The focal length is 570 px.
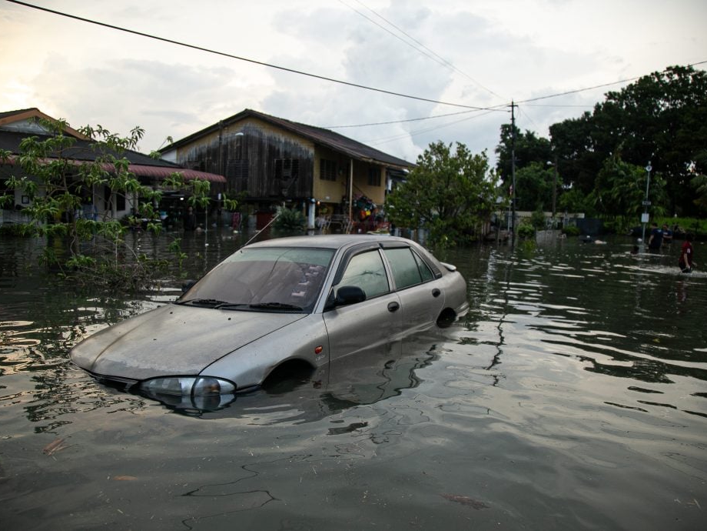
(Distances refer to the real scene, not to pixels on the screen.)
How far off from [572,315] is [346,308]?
5.54 meters

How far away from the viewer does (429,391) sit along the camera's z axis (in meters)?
5.04

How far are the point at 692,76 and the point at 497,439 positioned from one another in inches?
2847

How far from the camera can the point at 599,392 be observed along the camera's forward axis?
5.28m

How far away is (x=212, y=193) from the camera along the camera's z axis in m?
37.8

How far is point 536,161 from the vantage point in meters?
76.0

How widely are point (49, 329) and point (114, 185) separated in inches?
170

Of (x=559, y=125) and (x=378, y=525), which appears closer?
(x=378, y=525)

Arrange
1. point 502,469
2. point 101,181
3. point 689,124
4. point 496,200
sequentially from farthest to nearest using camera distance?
point 689,124 > point 496,200 > point 101,181 > point 502,469

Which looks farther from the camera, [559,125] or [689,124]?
[559,125]

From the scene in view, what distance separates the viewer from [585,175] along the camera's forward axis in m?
68.0

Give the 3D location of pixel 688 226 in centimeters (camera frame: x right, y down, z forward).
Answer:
(3012, -349, 5173)

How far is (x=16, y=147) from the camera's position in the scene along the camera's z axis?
23873mm

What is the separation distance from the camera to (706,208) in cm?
4281

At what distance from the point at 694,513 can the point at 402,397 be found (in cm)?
221

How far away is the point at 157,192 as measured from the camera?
11.4 m

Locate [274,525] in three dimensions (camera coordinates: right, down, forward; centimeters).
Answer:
(-39, 129, 282)

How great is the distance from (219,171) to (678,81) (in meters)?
53.2

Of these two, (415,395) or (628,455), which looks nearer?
(628,455)

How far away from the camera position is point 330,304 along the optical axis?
5.08 metres

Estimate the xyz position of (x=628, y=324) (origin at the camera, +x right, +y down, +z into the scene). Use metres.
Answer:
(4.18, 0.89, 8.72)

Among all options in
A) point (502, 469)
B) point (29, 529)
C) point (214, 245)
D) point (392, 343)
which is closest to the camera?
point (29, 529)

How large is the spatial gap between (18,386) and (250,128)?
34.1 meters
